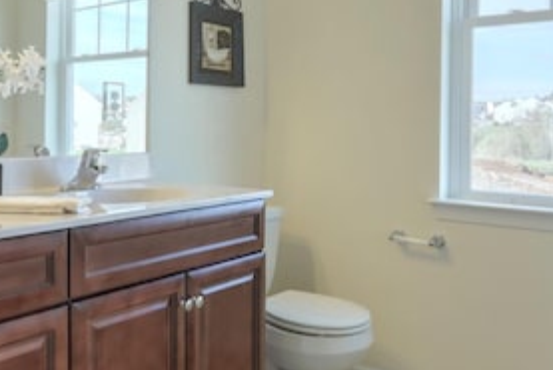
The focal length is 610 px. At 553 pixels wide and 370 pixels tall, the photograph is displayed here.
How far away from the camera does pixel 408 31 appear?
2490 millimetres

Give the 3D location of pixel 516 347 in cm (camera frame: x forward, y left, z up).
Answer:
(241, -86, -58)

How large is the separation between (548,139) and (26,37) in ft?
6.09

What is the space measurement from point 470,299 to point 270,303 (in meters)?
0.76

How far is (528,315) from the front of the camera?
2375 millimetres

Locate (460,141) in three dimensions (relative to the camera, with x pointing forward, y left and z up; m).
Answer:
(2.50, -0.71, 0.18)

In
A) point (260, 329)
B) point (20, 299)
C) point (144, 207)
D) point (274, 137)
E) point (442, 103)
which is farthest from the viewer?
point (274, 137)

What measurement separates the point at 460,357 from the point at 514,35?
4.08 ft

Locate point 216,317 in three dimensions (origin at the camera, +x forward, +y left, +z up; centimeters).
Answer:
(183, 18, -38)

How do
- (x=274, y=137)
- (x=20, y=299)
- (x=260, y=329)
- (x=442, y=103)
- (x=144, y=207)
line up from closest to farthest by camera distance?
1. (x=20, y=299)
2. (x=144, y=207)
3. (x=260, y=329)
4. (x=442, y=103)
5. (x=274, y=137)

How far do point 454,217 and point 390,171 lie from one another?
12.0 inches

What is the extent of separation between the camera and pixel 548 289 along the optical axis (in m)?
2.33

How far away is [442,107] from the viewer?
247 centimetres

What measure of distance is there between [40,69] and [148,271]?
30.9 inches

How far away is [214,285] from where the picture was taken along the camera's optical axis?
5.95 ft

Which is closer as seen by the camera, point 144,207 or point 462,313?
point 144,207

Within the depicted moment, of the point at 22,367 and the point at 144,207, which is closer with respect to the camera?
the point at 22,367

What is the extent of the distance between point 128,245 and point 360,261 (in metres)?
1.41

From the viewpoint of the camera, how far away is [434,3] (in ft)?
7.96

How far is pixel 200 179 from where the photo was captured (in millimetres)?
2562

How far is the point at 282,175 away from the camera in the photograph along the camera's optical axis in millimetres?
2909

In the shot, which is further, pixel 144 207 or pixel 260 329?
pixel 260 329

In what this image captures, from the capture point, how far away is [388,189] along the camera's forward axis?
2.61m
